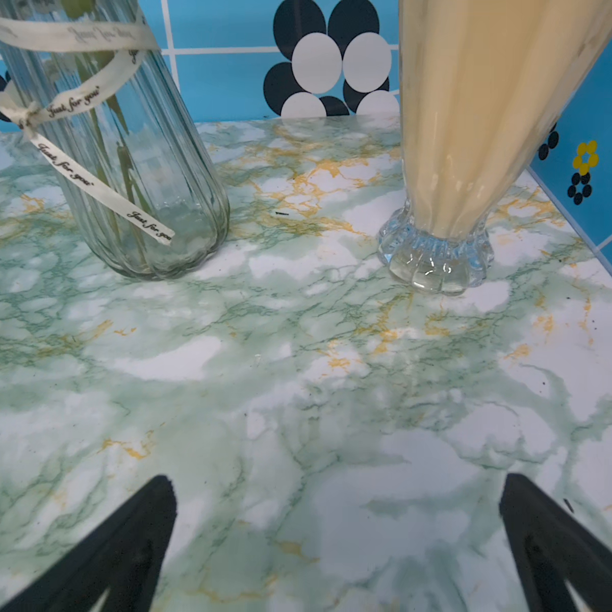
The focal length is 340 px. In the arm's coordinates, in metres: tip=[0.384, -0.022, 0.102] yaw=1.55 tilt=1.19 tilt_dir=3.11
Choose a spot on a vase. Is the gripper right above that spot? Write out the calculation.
Vase: at (134, 141)
Going straight down, the gripper lands at: (325, 546)
Error right in the picture ≈ -0.112 m
Error up in the picture ≈ 0.162 m
Picture right, in the arm's axes = (cos(yaw), sin(yaw)) = (cos(1.55), sin(1.55)) = (0.021, 1.000)
Picture up, in the arm's axes = (-sin(yaw), cos(yaw)) = (-1.000, 0.021)
Move = error right × picture right + error up × picture up = -0.112 × (0.021, 1.000) + 0.162 × (-1.000, 0.021) = (-0.164, -0.109) m
Goal = tip + move = (0.384, -0.022) + (-0.164, -0.109) = (0.220, -0.131) m
Distance to move = √((-0.164)² + (-0.109)²) = 0.197 m
Lined up (within 0.02 m)? 0.197 ≥ 0.02, so no
